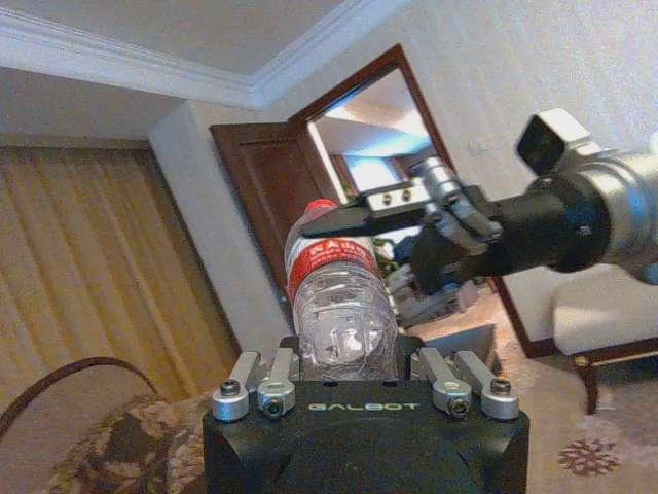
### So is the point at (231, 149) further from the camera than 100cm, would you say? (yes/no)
Yes

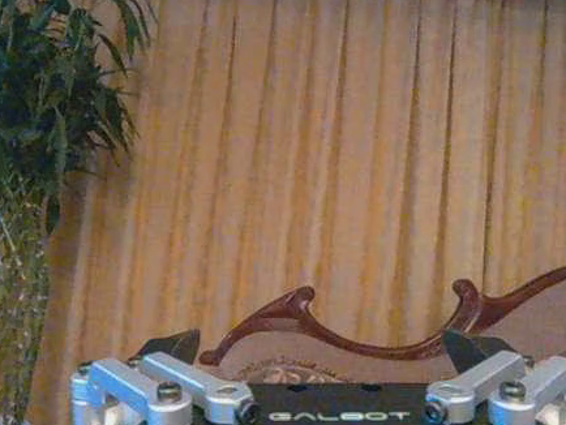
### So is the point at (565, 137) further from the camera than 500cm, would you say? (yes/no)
No

